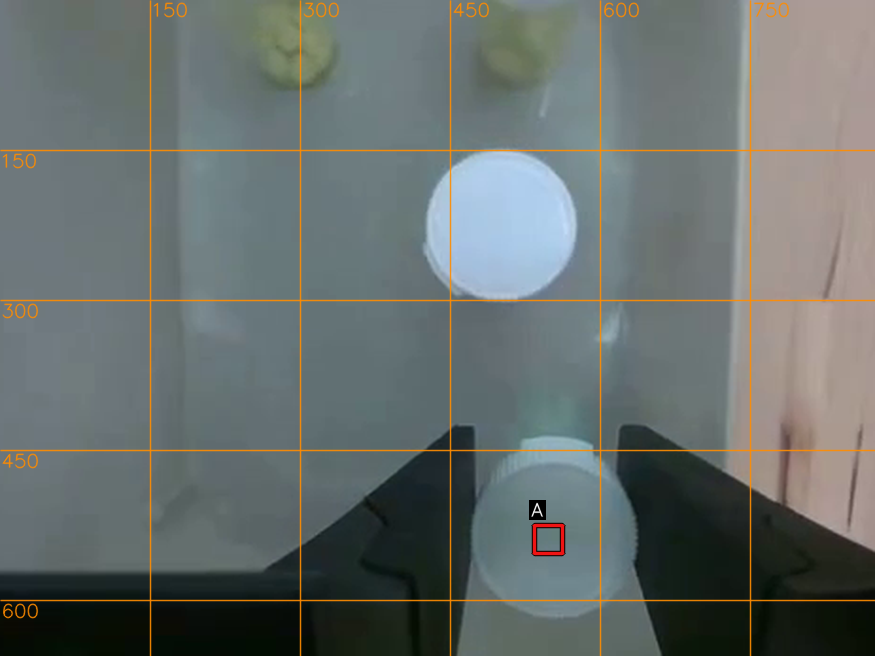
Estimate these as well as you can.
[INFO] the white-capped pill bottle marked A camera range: 9.2 centimeters
